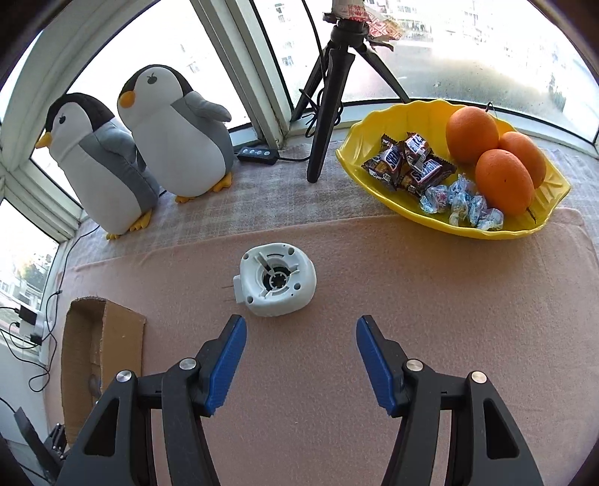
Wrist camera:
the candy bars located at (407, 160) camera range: 20.2 centimeters.
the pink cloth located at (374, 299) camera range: 19.1 centimeters.
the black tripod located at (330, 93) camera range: 18.7 centimeters.
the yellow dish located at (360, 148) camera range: 22.6 centimeters.
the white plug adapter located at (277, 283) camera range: 19.4 centimeters.
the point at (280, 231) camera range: 24.5 centimeters.
